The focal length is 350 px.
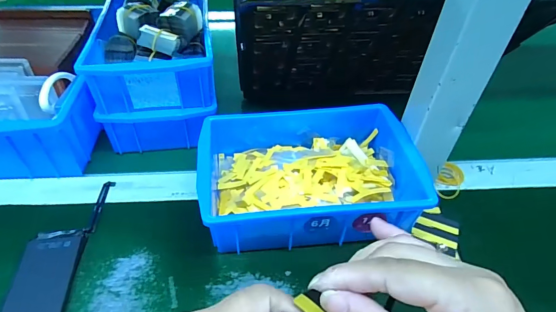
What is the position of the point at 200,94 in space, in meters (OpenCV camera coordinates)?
(-0.083, -0.066, 0.373)

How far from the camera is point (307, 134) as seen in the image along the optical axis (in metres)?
0.41

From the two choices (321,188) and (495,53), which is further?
(321,188)

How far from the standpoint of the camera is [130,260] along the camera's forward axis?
32.0 cm

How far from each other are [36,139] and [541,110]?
1.76m

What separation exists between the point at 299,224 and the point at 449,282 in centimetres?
15.9

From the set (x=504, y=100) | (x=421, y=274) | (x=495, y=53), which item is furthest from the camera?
(x=504, y=100)

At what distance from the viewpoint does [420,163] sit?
32.8cm

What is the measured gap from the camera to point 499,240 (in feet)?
1.14

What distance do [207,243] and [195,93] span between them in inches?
6.09

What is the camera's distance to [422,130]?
1.089ft

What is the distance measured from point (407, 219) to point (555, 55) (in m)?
1.41

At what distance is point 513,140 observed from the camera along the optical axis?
1.69 meters

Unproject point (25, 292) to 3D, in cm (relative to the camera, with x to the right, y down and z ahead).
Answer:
(-20.5, 11.1, 28.2)

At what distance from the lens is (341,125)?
15.70 inches

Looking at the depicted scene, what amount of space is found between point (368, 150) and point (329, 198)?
96mm

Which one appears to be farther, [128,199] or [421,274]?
[128,199]

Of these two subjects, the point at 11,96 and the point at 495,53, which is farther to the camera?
the point at 11,96

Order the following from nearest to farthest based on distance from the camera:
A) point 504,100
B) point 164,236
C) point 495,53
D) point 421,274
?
point 421,274 < point 495,53 < point 164,236 < point 504,100

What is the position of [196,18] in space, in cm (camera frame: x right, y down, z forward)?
(-9.6, -16.2, 40.7)

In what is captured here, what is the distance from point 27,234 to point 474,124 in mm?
1912

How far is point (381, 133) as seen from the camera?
15.43 inches

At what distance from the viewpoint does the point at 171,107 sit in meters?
0.38
